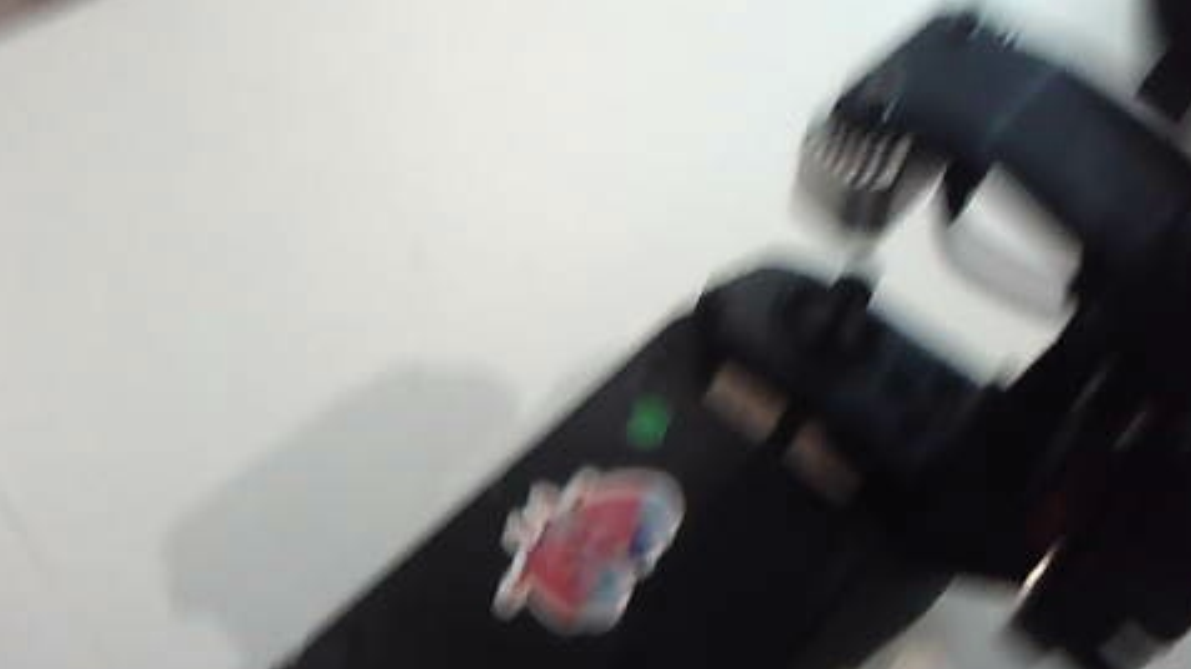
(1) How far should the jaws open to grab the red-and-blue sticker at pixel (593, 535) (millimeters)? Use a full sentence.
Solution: In reality, the red-and-blue sticker at pixel (593, 535) is 36 mm wide.
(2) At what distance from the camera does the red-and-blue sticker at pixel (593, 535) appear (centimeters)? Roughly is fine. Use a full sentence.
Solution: In this image, the depth of the red-and-blue sticker at pixel (593, 535) is roughly 27 cm.
